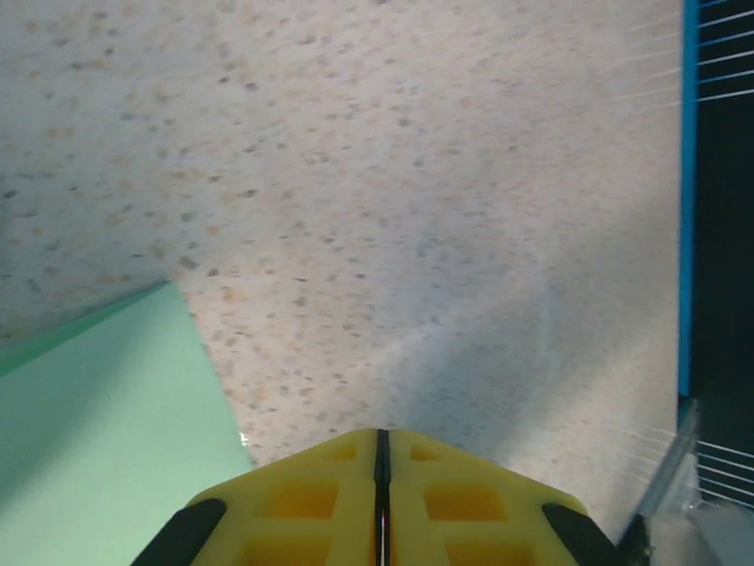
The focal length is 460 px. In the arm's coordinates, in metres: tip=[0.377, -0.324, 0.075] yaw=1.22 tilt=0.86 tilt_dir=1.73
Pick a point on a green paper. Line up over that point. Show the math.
Green paper: at (119, 429)
Going straight down, the gripper lands at: (231, 380)
Offset right in the picture ≈ -0.031 m
Offset up in the picture ≈ -0.007 m
Picture right, in the arm's axes = (cos(yaw), sin(yaw)) = (cos(1.22), sin(1.22)) = (0.344, 0.939)
Picture up, in the arm's axes = (-sin(yaw), cos(yaw)) = (-0.939, 0.344)
Move = offset right × picture right + offset up × picture up = -0.031 × (0.344, 0.939) + (-0.007) × (-0.939, 0.344) = (-0.004, -0.032) m
Goal = tip + move = (0.377, -0.324) + (-0.004, -0.032) = (0.373, -0.356) m
Distance to move = √((-0.004)² + (-0.032)²) = 0.032 m
Lined up before the move (within 0.02 m)? 0.032 ≥ 0.02, so no
